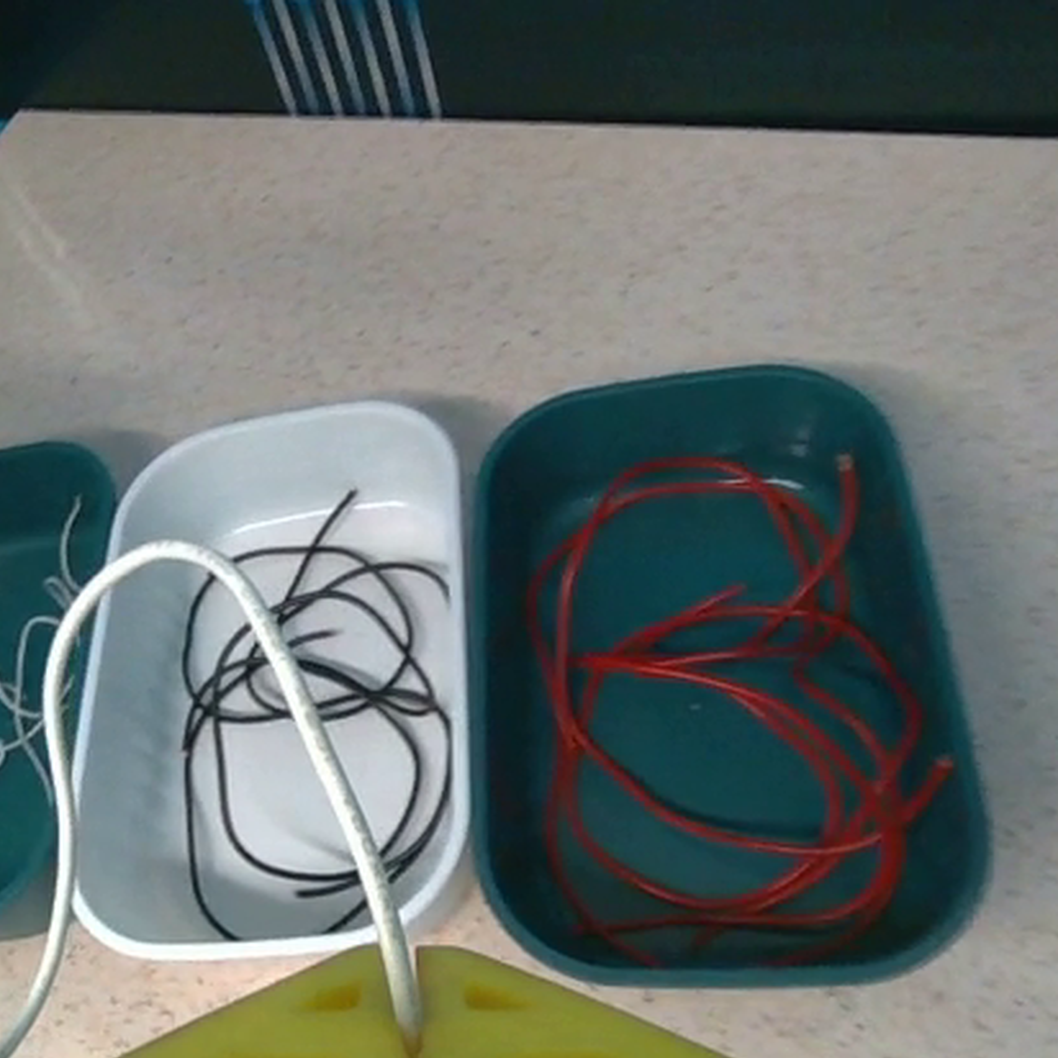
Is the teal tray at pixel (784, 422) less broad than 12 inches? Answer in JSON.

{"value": true}

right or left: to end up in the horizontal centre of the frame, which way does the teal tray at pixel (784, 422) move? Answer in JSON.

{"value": "left"}

